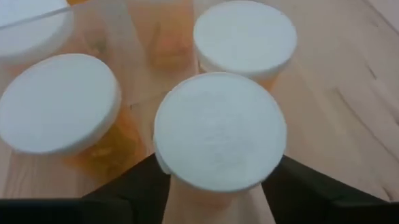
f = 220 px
Prompt: What is the depth value of the white cap seen at <220, 134>? (in cm) No need to be exact. Leave out the unit.
Response: 7

Prompt: Give me the range from the camera to point <207, 202>. (in cm) No need to be exact. Leave out the unit.
Response: 12

Prompt: Range to point <213, 86>? (in cm) No need to be exact. Leave out the unit.
Response: 8

Prompt: Tell me the distance from the camera to point <243, 55>. (in cm) No need to be exact. Leave out the unit.
Response: 9

Prompt: Work out how far point <53, 108> is from the camera's viewpoint. (in cm) No need to be exact. Leave out the unit.
Response: 9

Prompt: At what distance from the camera does point <343, 134> appear? (in cm) No need to be exact. Leave out the unit.
Response: 14

Prompt: Along the viewing direction, how far away is point <64, 222>? (in cm) No need to be exact. Leave out the unit.
Response: 3

